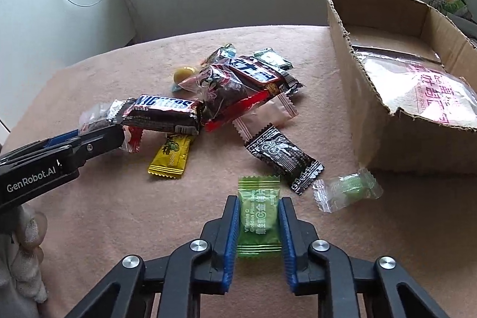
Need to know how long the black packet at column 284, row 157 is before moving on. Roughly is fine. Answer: About 5 centimeters, I think.
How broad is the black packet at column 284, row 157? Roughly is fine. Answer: I'd put it at 2 centimeters.
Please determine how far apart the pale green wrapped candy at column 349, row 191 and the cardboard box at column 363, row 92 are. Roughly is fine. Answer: Somewhere around 6 centimeters.
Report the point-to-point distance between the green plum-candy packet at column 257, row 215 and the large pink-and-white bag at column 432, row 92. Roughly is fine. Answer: approx 15 centimeters
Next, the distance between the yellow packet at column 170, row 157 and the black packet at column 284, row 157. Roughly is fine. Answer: approx 8 centimeters
